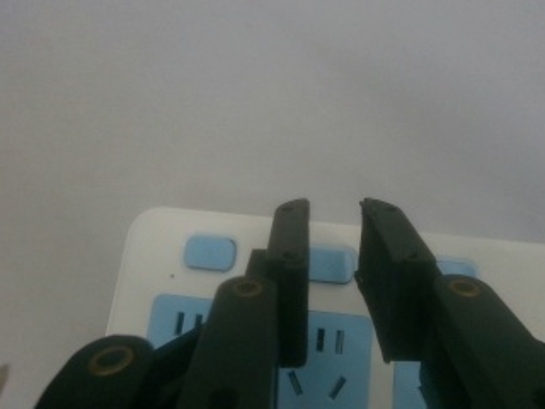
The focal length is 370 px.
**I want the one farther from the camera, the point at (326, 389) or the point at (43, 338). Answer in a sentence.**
The point at (43, 338) sits farther back.

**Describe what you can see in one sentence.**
The two dark jaws of my gripper are over a white power strip with blue socket panels and blue buttons, lying on a plain pale surface.

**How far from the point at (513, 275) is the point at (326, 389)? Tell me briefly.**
roughly 75 mm

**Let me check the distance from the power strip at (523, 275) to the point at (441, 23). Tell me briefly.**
Approximately 132 mm.

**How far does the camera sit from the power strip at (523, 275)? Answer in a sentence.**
I'd say 121 mm.

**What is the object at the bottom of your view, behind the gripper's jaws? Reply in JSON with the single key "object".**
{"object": "power strip"}

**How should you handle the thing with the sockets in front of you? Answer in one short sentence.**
Grip it by its plastic casing and keep the gripper tips out of the socket slots.

